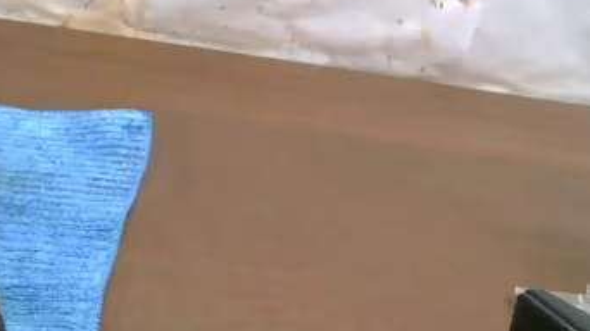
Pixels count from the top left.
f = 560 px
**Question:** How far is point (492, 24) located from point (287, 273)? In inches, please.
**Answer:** 16.3 inches

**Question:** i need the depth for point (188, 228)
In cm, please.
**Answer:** 36.5 centimeters

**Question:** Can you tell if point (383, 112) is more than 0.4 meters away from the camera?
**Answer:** yes

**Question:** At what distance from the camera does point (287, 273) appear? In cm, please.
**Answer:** 35.1 centimeters

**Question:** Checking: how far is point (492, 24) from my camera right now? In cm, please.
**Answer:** 62.3 centimeters

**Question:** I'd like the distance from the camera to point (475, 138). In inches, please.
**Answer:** 21.7 inches

